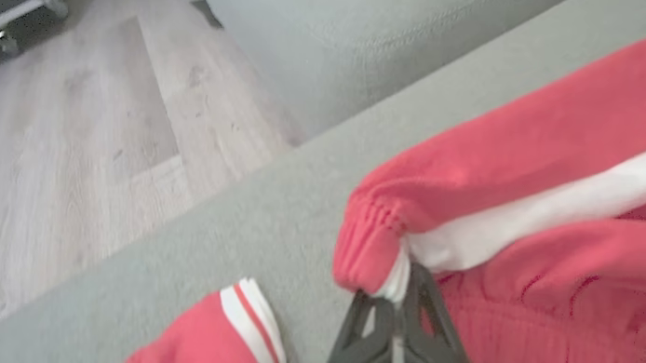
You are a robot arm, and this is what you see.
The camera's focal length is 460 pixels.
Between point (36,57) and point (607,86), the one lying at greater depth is point (36,57).
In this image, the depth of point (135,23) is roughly seven feet.
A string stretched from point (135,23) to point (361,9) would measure six feet.
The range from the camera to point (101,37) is seven feet.
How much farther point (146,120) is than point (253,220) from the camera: four feet.
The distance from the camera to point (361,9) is two feet.
